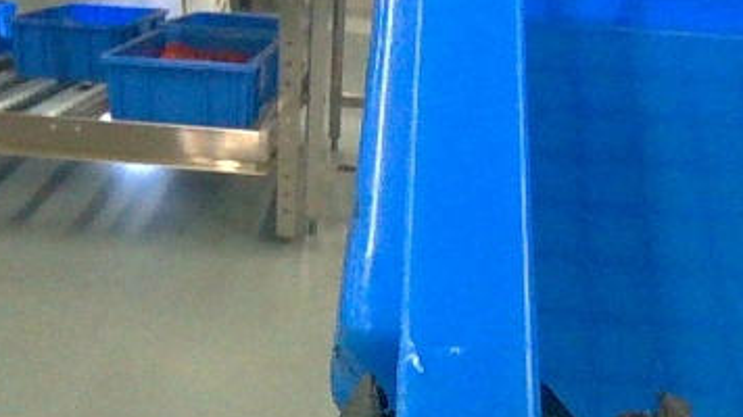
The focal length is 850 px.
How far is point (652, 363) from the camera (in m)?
0.264
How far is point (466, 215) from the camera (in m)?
0.099
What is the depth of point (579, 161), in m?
0.303
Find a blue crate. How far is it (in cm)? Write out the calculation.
Location: (161, 99)
Edges: (104, 69), (273, 80)
Size in the image = √((273 - 104)² + (80 - 69)²) = 169 px
True size ≈ 39.0 cm
Depth = focal length · true size / size in the image = 850 · 39.0 / 169 = 196.2 cm
